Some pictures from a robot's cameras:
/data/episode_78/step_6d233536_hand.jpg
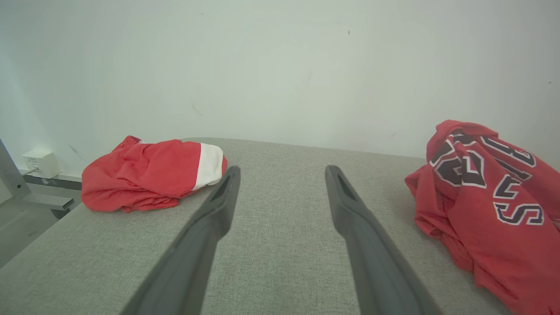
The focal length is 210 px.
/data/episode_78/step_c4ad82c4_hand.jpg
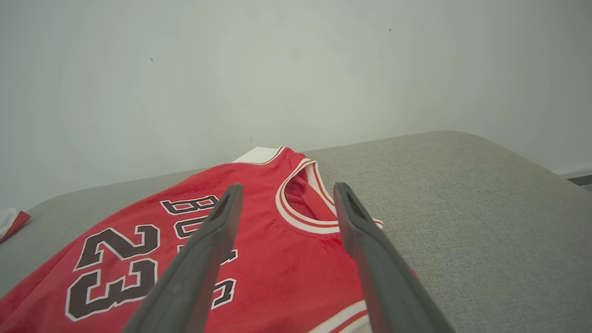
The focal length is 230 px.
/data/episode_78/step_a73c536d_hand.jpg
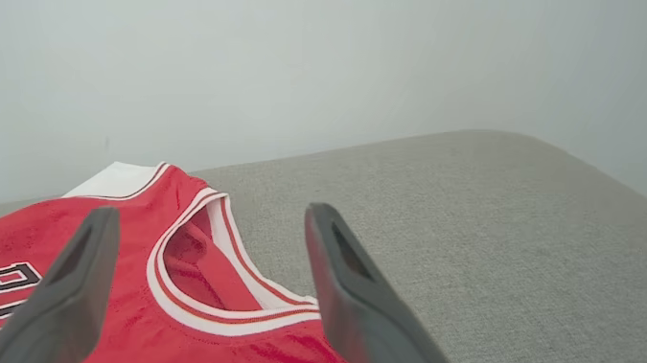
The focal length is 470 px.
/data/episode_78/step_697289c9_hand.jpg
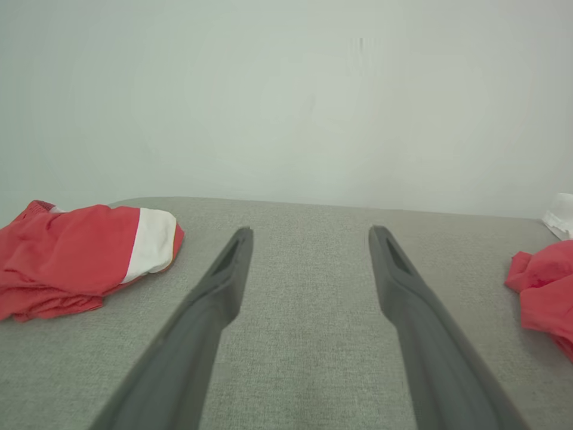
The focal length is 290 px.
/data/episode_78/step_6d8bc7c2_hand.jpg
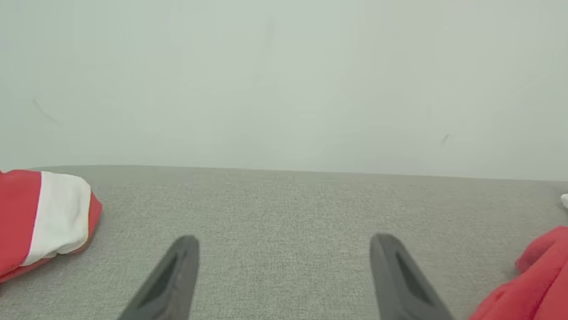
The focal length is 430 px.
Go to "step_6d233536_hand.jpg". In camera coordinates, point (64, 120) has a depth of 66 cm.
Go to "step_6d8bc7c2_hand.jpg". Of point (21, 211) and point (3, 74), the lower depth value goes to point (21, 211).
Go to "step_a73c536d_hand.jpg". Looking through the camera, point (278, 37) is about 61 cm away.
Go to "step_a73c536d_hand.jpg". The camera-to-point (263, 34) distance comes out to 61 cm.
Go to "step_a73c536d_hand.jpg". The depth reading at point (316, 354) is 23 cm.
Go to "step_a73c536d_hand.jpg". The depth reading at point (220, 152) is 65 cm.
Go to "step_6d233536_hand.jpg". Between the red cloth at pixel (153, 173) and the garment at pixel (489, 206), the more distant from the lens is the red cloth.
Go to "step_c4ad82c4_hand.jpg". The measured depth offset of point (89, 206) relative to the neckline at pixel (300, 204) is 13 cm.
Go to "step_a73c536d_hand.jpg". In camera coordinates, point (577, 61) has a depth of 71 cm.
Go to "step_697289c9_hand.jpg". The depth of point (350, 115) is 55 cm.
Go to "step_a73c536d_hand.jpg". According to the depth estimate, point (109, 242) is 10 cm from the camera.
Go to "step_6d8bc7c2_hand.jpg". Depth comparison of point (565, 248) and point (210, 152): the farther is point (210, 152).
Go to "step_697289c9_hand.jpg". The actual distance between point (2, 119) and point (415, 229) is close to 79 cm.
